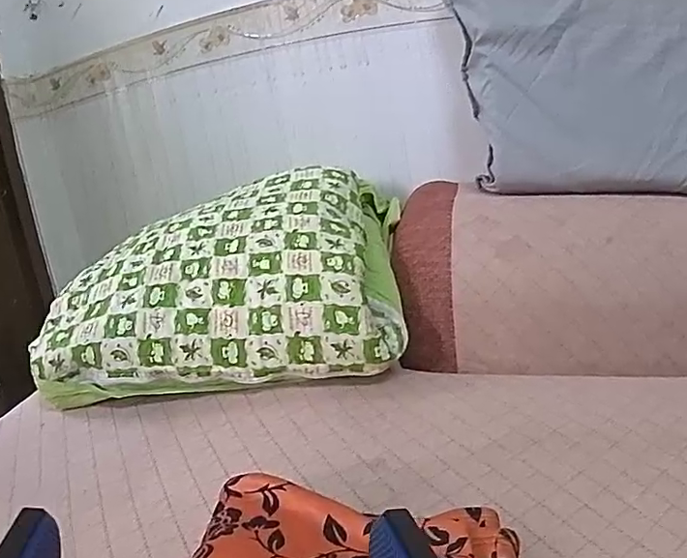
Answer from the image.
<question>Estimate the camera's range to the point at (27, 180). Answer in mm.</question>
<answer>1244 mm</answer>
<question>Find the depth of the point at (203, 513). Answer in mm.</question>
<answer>533 mm</answer>
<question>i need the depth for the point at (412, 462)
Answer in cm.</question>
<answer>59.8 cm</answer>
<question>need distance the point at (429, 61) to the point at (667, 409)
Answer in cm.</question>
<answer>69.6 cm</answer>
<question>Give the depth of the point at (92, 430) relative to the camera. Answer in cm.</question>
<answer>71.2 cm</answer>
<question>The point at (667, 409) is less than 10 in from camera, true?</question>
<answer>no</answer>
